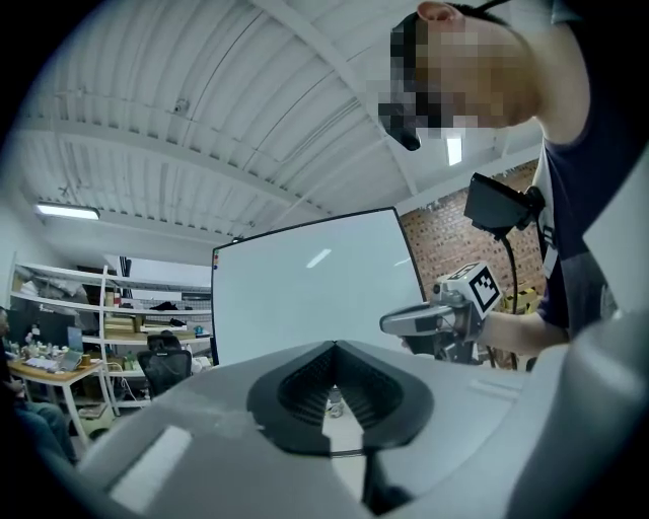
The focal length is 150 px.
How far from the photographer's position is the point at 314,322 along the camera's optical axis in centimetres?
69.8

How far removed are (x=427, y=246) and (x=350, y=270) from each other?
1.879m

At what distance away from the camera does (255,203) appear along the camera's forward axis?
205.4 centimetres

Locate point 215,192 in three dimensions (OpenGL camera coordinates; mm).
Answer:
(-1479, 917, -1646)

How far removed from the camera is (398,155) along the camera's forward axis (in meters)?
1.478

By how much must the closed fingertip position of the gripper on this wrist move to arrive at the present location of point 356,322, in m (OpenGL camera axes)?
(0.121, -0.229, -0.566)

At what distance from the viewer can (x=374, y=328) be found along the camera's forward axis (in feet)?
2.154

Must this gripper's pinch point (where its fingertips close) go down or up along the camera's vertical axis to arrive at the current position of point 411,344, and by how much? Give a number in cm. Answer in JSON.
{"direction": "down", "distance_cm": 9.3}

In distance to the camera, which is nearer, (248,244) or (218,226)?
(248,244)

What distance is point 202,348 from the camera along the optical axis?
201.4 centimetres

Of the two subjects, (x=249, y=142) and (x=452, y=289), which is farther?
(x=249, y=142)

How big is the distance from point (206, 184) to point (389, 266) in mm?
2201

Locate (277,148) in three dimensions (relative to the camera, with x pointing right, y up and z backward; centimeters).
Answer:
(-53.8, 119.7, -135.8)

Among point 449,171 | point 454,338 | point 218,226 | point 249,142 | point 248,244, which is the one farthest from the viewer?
point 218,226

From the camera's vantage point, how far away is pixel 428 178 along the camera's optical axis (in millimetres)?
2018

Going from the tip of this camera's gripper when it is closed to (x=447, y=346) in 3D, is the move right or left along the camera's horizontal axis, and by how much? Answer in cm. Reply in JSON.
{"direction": "right", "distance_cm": 19.1}

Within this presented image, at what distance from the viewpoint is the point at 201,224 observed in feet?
6.933

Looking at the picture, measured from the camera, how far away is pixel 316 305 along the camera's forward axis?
71.8 centimetres

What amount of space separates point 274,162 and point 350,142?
88.0 cm

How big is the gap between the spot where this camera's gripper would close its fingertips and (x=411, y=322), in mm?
159

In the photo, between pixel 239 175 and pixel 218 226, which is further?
pixel 218 226

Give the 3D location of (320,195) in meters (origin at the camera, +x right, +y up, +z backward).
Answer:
(-0.114, 1.015, -2.216)

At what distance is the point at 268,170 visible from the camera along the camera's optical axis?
5.254 ft

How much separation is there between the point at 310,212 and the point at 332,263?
1.802 meters

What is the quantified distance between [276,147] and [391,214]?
1.405 meters

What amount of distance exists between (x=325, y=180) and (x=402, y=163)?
0.990 m

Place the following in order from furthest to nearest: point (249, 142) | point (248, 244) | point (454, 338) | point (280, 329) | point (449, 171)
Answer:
point (449, 171)
point (249, 142)
point (248, 244)
point (280, 329)
point (454, 338)
